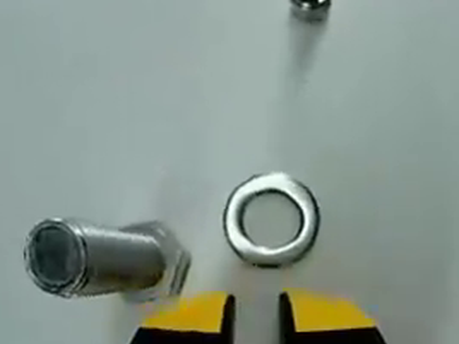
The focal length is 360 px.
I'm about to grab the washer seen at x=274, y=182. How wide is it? 3.6 centimetres.
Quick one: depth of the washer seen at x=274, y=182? 14.0 centimetres.
